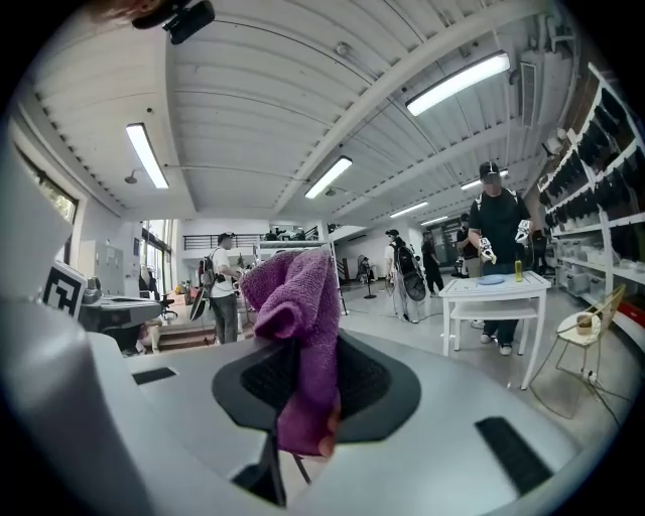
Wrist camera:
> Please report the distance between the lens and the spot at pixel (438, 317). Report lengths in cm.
217.2 centimetres.
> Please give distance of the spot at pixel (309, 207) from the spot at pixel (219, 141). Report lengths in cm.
291.6 centimetres.
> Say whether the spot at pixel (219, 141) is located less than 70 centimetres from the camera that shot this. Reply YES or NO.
NO.
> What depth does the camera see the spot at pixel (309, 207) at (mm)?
4270 millimetres.
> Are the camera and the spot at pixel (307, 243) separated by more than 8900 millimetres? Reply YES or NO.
NO.
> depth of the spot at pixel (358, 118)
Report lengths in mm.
1406 millimetres.
